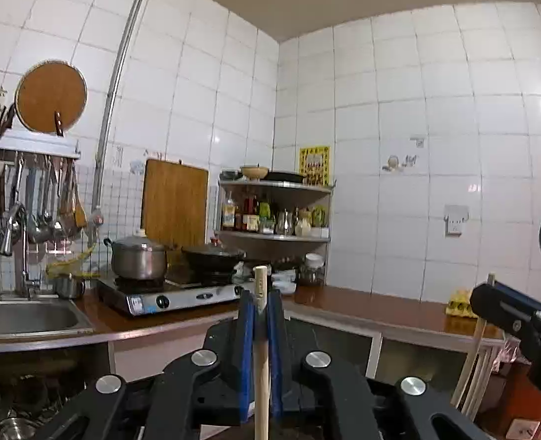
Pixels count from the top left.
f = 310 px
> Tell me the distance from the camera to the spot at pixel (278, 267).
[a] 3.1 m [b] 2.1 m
[b] 2.1 m
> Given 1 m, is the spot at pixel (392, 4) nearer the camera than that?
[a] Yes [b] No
[b] No
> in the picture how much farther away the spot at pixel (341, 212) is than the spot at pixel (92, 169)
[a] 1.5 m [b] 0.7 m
[b] 0.7 m
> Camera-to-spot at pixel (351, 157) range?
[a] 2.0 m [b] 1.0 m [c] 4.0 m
[a] 2.0 m
